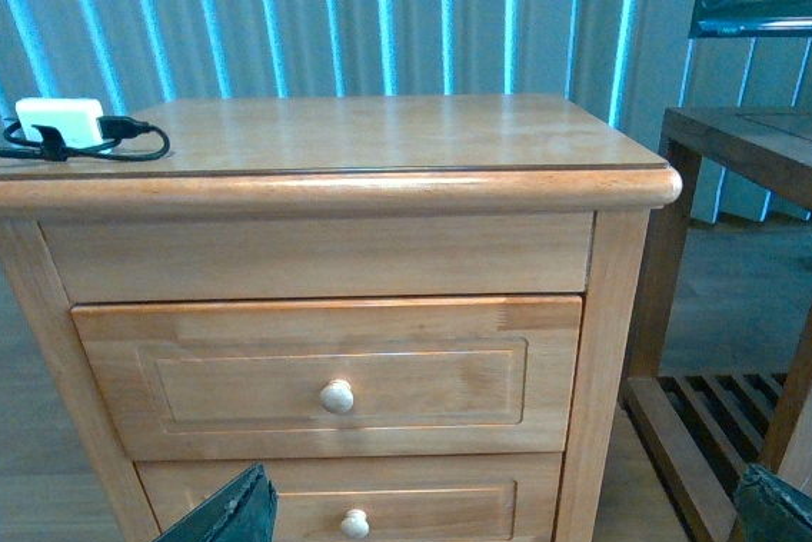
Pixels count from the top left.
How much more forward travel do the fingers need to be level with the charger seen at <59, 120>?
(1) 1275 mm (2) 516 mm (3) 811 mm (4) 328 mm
4
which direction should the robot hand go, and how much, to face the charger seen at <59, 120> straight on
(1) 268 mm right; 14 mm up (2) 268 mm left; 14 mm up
2
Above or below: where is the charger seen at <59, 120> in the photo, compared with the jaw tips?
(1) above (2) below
1
